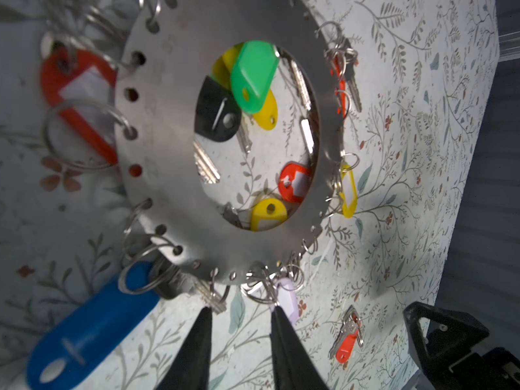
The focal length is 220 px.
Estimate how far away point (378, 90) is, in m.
0.190
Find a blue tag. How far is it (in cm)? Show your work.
Pixel: (90, 331)
Opposite edges: (68, 316), (107, 355)
Size in the image = sqrt((107 - 68)**2 + (355 - 316)**2) = 55 px
Real size ~ 2.0 cm
Depth = focal length * real size / size in the image = 220 * 2.0 / 55 = 8.0 cm
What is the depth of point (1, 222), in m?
0.066
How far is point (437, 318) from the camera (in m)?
0.191
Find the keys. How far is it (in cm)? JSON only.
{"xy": [345, 340], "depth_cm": 22.9}
